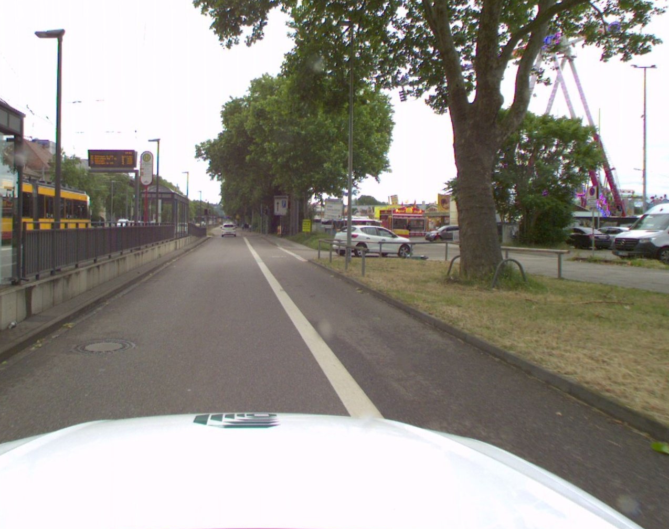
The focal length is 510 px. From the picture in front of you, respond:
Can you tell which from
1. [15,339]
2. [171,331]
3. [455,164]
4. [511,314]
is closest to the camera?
[15,339]

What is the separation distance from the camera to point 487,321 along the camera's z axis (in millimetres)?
7864

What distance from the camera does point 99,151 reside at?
16.1m

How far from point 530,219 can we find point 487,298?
28.0m

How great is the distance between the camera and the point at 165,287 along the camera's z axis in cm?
1187

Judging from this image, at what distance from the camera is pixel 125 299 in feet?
32.1

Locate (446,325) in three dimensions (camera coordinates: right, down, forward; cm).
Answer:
(144, 81, 765)

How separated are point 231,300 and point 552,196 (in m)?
27.9

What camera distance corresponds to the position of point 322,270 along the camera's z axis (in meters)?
16.7

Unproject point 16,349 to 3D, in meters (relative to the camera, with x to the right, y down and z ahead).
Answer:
(-3.78, 1.02, 5.50)

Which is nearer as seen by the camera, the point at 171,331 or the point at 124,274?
the point at 171,331

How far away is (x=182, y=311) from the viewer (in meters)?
8.56

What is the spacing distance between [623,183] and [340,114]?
8325 cm

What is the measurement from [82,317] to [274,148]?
2833 cm

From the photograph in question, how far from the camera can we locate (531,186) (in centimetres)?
3932

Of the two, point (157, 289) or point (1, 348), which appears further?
point (157, 289)

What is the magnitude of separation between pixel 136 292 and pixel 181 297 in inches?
60.2

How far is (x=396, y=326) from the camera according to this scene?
7869mm

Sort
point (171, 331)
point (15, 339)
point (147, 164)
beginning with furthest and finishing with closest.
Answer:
point (147, 164)
point (171, 331)
point (15, 339)

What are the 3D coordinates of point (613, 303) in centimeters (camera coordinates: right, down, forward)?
(464, 61, 1017)

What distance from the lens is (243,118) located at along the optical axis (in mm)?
44799

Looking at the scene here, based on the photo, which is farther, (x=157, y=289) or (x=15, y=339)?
(x=157, y=289)

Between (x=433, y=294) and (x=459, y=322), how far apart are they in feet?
10.0
